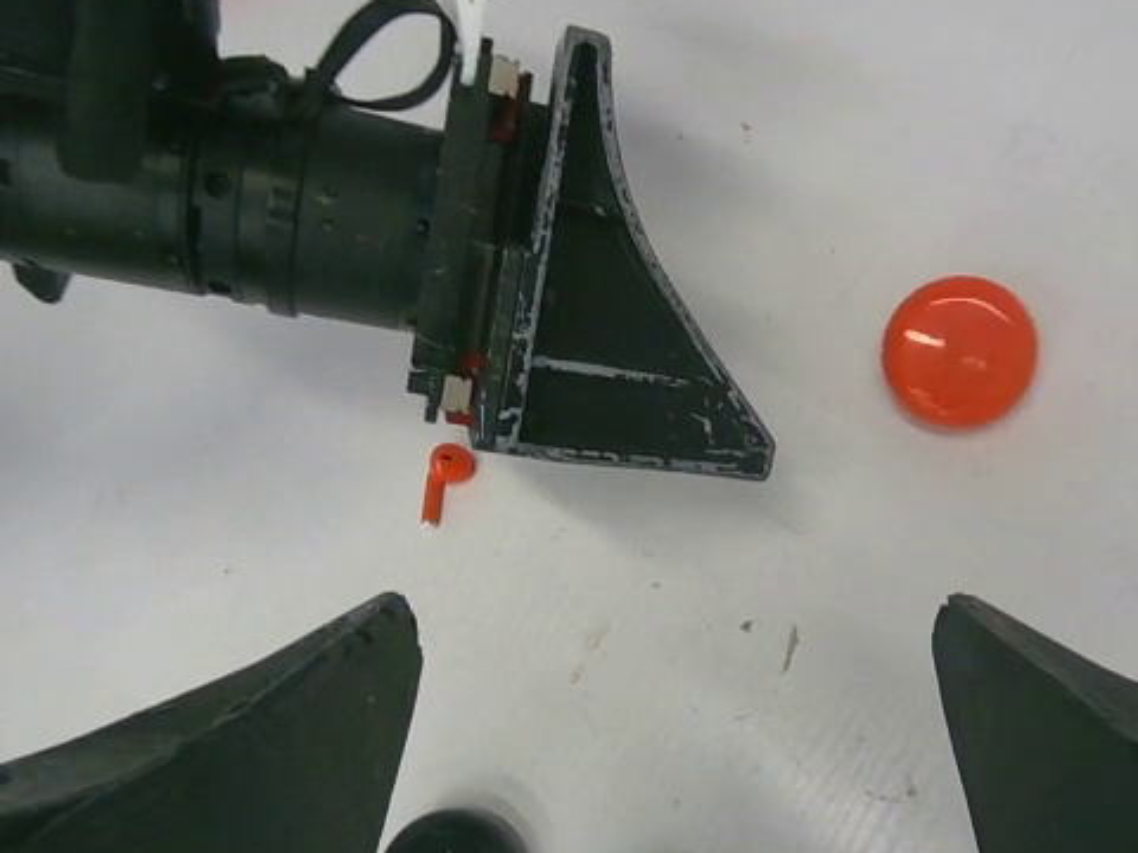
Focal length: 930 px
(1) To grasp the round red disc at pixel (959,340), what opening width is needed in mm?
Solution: 49mm
